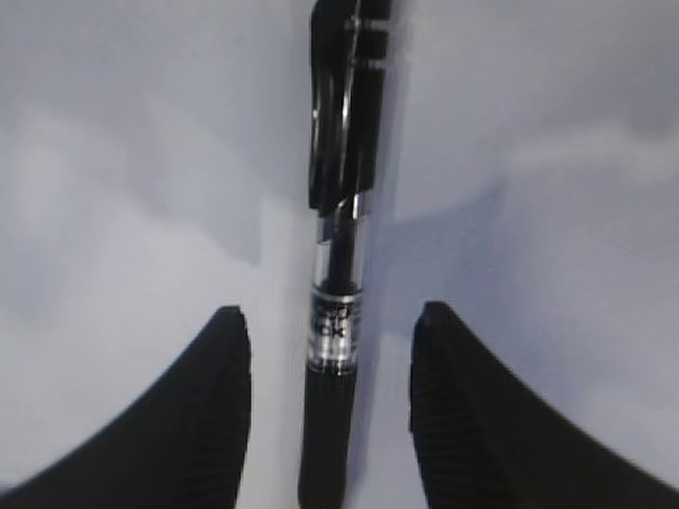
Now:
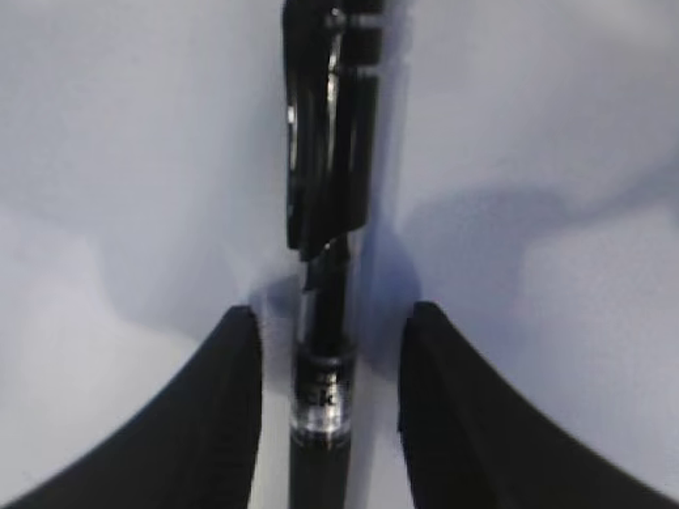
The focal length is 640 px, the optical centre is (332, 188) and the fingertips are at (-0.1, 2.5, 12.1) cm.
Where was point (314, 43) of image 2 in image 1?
[335, 41]
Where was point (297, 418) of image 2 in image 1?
[313, 347]
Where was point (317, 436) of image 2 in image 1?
[329, 363]
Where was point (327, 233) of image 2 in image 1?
[341, 195]
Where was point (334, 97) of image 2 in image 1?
[349, 85]
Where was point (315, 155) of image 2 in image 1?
[334, 131]
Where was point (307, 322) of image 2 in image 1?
[323, 268]
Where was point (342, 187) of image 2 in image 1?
[353, 158]
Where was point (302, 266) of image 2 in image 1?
[320, 221]
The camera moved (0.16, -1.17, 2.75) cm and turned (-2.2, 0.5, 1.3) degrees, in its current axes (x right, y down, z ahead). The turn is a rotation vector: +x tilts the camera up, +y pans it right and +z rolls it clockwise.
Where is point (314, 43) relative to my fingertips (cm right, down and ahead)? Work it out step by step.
Match in image 1: (335, 41)
Lens distortion: small
Corrected for the turn = (335, 41) rotated by (2.2, -0.5, -1.3) degrees = (326, 15)
Shift in y = 15 - 43 = -28 px
Pixels from centre = 15 - 188 = -173 px
Depth = (focal length · move down - pixels from centre · move ahead) / shift = (640 · (-1.17) - (-173) · 2.75) / (-28) = (-748.8 - (-475.75)) / (-28) = -273.05 / (-28) = 9.8 cm
Right of the camera = (x - centre x) · depth / focal length = (314 - 332) · 9.8 / 640 = -0.3 cm
Down from the camera = (y - centre y) · depth / focal length = (43 - 188) · 9.8 / 640 = -2.2 cm
From the fingertips = (right, down, depth) - fingertips = (-0.3, -2.2, 9.8) - (-0.1, 2.5, 12.1) = (-0.2, -4.7, -2.3) cm
Would closing now pinch that exact spot? no
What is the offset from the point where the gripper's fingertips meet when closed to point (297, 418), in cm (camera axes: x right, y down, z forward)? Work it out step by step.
Match in image 1: (313, 347)
Lens distortion: small
Corrected for the turn = (313, 347) rotated by (2.2, -0.5, -1.3) degrees = (311, 322)
Shift in y = 322 - 418 = -96 px
Pixels from centre = 322 - 188 = 134 px
Depth = (focal length · move down - pixels from centre · move ahead) / shift = (640 · (-1.17) - 134 · 2.75) / (-96) = (-748.8 - 368.5) / (-96) = -1117.3 / (-96) = 11.6 cm
Right of the camera = (x - centre x) · depth / focal length = (297 - 332) · 11.6 / 640 = -0.6 cm
Down from the camera = (y - centre y) · depth / focal length = (418 - 188) · 11.6 / 640 = 4.2 cm
From the fingertips = (right, down, depth) - fingertips = (-0.6, 4.2, 11.6) - (-0.1, 2.5, 12.1) = (-0.5, 1.7, -0.5) cm
Would closing now pinch that exact spot? maybe
